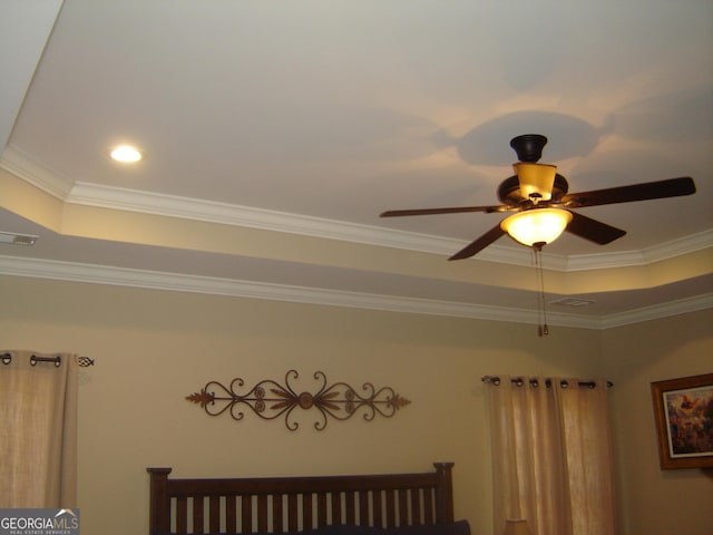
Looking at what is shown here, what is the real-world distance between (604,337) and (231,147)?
3564 millimetres

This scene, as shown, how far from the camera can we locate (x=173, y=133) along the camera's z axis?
288 centimetres

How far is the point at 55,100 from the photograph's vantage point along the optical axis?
2613 millimetres

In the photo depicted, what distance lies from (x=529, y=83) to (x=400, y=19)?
1.98 ft

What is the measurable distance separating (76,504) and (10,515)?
0.31 meters

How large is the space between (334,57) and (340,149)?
70 cm

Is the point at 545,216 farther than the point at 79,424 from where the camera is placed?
No

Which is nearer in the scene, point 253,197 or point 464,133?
point 464,133

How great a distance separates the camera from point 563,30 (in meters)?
2.26

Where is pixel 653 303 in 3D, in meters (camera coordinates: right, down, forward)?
(2.01, 0.25, 4.95)

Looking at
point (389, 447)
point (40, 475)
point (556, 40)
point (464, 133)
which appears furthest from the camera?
point (389, 447)

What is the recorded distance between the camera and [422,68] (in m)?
2.45

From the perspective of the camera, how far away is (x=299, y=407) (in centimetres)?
421

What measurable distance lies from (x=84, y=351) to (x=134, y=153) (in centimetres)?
124

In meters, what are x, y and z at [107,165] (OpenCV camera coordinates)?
(-1.08, -0.44, 3.16)

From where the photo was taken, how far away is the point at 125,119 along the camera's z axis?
2.77 m

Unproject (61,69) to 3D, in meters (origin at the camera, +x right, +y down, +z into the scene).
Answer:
(-0.97, -0.65, 2.41)

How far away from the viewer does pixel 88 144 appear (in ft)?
9.68

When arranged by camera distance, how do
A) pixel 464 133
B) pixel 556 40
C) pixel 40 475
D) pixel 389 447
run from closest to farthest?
1. pixel 556 40
2. pixel 464 133
3. pixel 40 475
4. pixel 389 447

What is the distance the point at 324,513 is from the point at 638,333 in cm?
263

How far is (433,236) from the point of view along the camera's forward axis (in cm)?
417

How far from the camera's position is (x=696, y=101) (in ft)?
8.89
